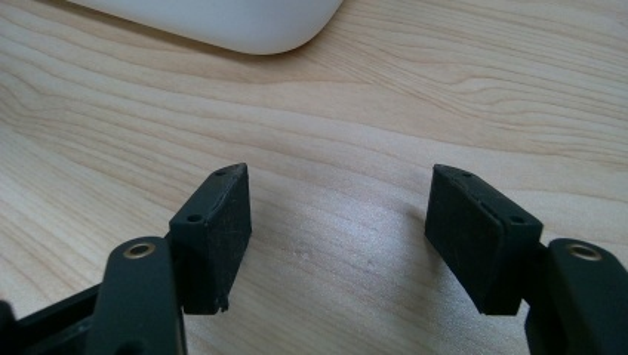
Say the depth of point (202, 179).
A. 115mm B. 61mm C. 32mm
A. 115mm
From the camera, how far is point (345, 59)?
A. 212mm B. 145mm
B. 145mm
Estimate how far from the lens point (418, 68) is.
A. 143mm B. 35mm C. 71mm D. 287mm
A. 143mm
